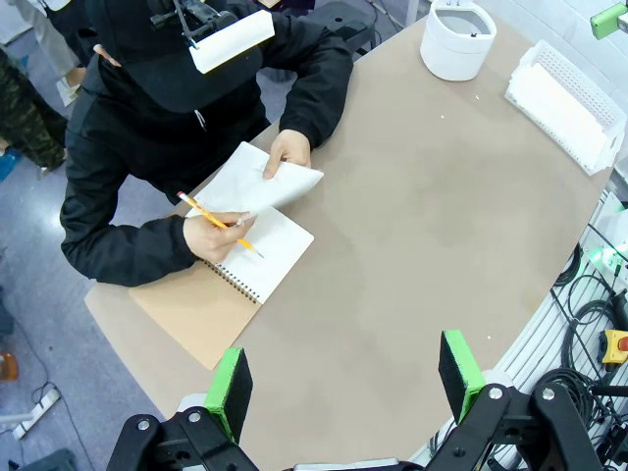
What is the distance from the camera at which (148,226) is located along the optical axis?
54.3 centimetres

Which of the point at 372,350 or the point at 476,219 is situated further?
the point at 476,219

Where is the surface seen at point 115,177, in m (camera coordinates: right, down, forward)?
(-0.357, -0.114, 0.565)

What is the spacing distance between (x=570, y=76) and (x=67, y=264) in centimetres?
209.7

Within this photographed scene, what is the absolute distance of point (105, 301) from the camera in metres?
0.57

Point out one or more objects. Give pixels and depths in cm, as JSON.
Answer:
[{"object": "pencil", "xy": [203, 212], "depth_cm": 52.1}, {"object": "paper", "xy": [267, 184], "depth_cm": 57.8}, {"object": "open notebook", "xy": [279, 245], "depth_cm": 58.8}, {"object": "table", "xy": [421, 227], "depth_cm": 59.0}]

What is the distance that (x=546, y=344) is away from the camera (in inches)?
25.78

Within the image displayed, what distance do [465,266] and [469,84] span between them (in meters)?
0.41

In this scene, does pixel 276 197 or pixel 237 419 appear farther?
pixel 276 197

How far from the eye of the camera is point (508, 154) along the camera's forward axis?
2.047ft

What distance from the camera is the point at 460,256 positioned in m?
0.57

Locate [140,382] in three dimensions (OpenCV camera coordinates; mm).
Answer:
(-298, 245, 531)

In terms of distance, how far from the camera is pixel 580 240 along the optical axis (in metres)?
0.70

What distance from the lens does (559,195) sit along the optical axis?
59.8 cm

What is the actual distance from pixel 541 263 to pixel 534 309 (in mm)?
88

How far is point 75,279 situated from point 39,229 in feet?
1.39

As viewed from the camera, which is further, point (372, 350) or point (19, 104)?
point (19, 104)

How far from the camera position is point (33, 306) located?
1.41 metres
